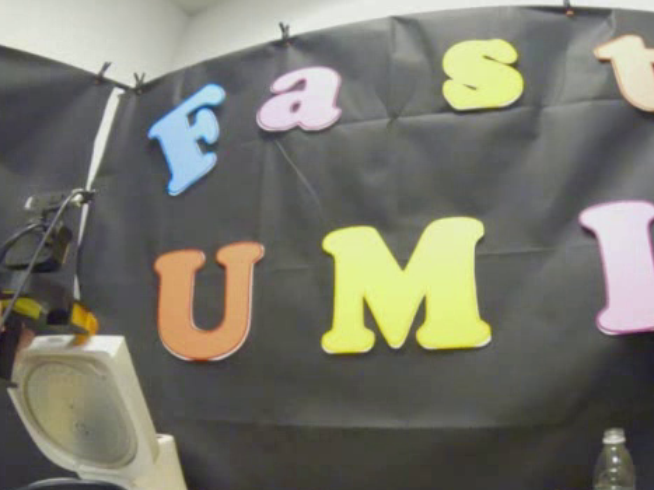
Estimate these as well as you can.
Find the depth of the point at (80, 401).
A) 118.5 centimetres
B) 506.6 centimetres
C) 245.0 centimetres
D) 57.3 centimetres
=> D
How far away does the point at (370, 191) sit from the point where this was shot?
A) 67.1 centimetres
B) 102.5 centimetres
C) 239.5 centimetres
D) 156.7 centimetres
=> B
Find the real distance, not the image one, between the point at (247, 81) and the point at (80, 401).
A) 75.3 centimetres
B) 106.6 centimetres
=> B
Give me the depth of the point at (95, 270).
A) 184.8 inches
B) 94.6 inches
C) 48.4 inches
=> C
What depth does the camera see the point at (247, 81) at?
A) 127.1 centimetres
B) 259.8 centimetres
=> A
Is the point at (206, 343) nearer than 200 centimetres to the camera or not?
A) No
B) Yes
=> B
